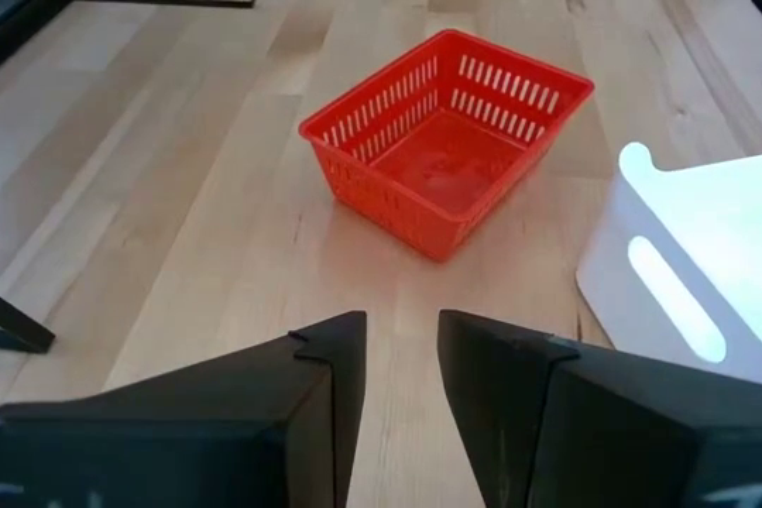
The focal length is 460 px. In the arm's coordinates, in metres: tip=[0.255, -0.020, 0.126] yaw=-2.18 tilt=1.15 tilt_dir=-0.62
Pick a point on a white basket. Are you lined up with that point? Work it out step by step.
White basket: pixel (702, 268)
Going straight down, the gripper lands: below the picture
Gap right in the picture ≈ 0.120 m
Gap up in the picture ≈ 0.057 m
Picture right, in the arm's axes = (cos(yaw), sin(yaw)) = (cos(-2.18), sin(-2.18)) = (-0.572, -0.820)
Picture up, in the arm's axes = (-sin(yaw), cos(yaw)) = (0.820, -0.572)
Move = gap right × picture right + gap up × picture up = 0.120 × (-0.572, -0.820) + 0.057 × (0.820, -0.572) = (-0.022, -0.131) m
New position = tip + move = (0.255, -0.020) + (-0.022, -0.131) = (0.233, -0.151) m
Distance to move = √((-0.022)² + (-0.131)²) = 0.133 m
Lined up (within 0.02 m)? 0.133 ≥ 0.02, so no
